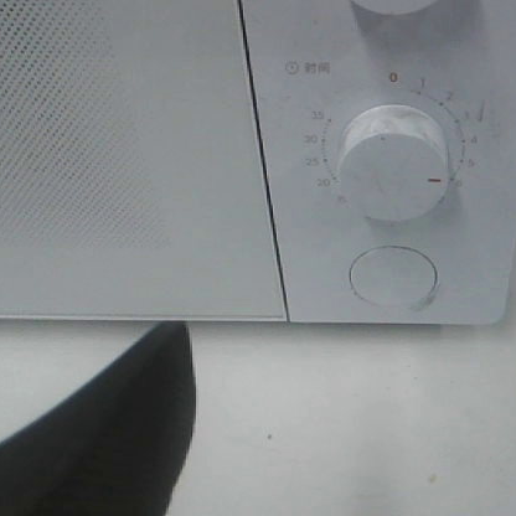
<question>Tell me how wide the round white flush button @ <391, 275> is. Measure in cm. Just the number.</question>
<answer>3.5</answer>
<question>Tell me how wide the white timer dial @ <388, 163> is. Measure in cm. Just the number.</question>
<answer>3.5</answer>
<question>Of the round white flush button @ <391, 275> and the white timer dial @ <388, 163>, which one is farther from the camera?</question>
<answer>round white flush button</answer>
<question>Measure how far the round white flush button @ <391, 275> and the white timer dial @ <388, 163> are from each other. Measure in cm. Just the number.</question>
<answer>6.8</answer>
